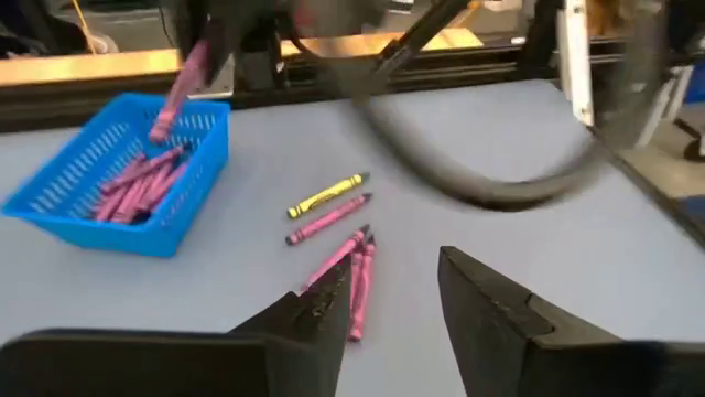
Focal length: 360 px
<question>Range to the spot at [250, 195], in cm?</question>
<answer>33.3 cm, roughly.</answer>
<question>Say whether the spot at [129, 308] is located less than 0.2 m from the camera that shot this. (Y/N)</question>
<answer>N</answer>
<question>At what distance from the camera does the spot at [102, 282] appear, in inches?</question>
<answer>I'd estimate 10.6 in.</answer>
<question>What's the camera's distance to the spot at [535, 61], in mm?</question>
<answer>Its depth is about 469 mm.</answer>
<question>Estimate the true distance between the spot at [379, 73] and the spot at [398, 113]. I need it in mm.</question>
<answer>Roughly 57 mm.</answer>
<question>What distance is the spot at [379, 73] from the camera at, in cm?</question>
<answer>43.3 cm.</answer>
